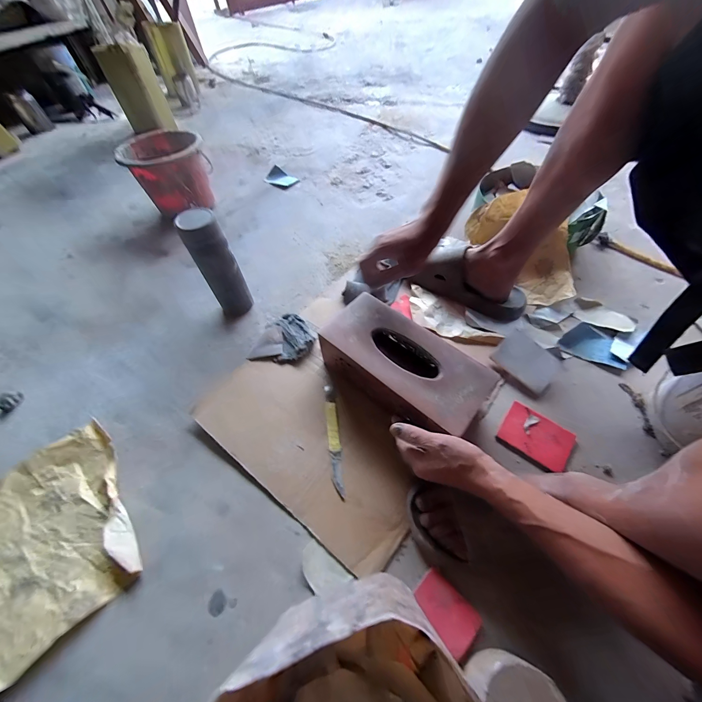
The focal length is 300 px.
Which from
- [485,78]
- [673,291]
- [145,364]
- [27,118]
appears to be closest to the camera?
[485,78]

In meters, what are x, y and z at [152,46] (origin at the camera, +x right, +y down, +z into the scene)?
(-0.869, -1.332, 1.290)

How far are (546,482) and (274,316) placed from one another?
54.6 cm

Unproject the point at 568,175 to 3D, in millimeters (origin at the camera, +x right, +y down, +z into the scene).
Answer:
(330, -267, 448)

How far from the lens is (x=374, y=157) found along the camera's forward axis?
105.2 centimetres

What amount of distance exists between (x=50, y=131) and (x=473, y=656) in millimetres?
2107

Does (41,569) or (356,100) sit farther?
(356,100)

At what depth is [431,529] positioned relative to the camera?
387mm

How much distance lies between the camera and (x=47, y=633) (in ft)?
1.18

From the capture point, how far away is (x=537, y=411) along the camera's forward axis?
49.1cm

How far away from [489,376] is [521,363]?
14.9 centimetres

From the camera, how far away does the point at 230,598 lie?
1.242 feet

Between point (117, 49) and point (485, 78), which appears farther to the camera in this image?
point (117, 49)

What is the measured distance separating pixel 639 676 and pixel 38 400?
3.146 ft

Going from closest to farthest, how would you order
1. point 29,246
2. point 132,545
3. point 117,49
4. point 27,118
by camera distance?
point 132,545 → point 29,246 → point 117,49 → point 27,118

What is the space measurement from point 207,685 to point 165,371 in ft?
1.48

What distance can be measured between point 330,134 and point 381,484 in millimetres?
1279

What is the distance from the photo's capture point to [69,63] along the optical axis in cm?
124.0

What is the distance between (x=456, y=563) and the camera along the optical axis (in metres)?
0.37

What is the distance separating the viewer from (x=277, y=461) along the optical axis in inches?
18.06

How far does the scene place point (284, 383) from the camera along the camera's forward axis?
0.53 m

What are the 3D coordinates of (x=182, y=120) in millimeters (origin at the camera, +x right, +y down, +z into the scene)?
(-759, -1037, 1328)

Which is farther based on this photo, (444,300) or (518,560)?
(444,300)
